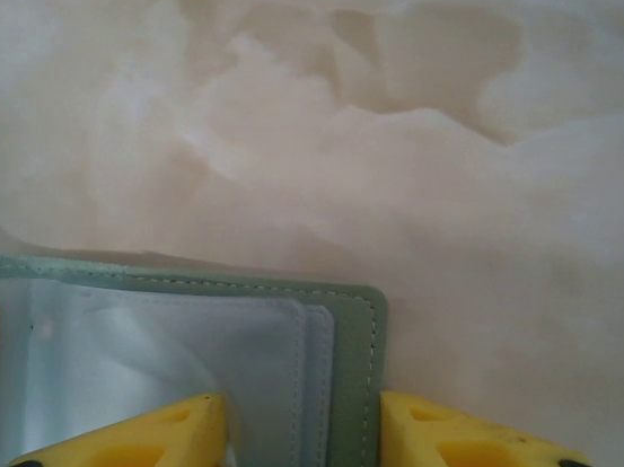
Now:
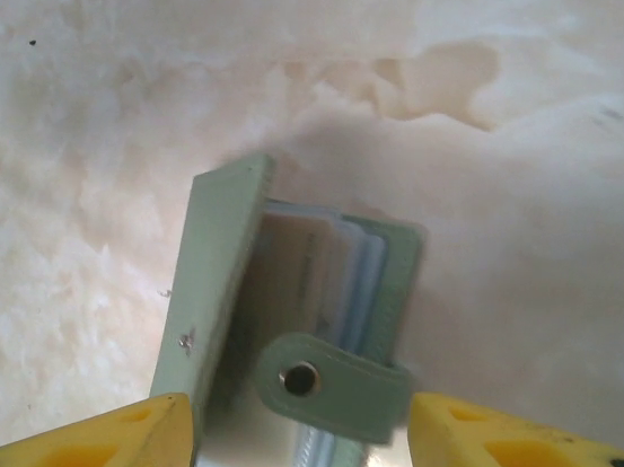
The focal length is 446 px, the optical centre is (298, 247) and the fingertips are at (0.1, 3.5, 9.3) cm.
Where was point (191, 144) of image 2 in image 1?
[12, 109]
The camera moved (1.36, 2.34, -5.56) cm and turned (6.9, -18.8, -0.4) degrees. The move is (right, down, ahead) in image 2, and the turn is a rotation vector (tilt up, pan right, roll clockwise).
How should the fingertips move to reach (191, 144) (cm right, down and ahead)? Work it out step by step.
Same point in image 1: (12, 109)
Lens distortion: small
Without the rotation = (12, 109) rotated by (-6.9, 18.8, 0.4) degrees = (193, 179)
Shift in y = 179 - 144 = 35 px
Pixels from centre = 179 - 247 = -68 px
Depth = (focal length × move down - pixels from centre × move ahead) / shift = (446 × 2.34 - (-68) × (-5.56)) / 35 = (1043.64 - 378.08) / 35 = 665.56 / 35 = 19.0 cm
Right of the camera = (x - centre x) × depth / focal length = (191 - 298) × 19.0 / 446 = -4.6 cm
Down from the camera = (y - centre y) × depth / focal length = (144 - 247) × 19.0 / 446 = -4.4 cm
Offset = (right, down, depth) - fingertips = (-4.6, -4.4, 19.0) - (0.1, 3.5, 9.3) = (-4.7, -7.9, 9.7) cm
Between the fingers? no
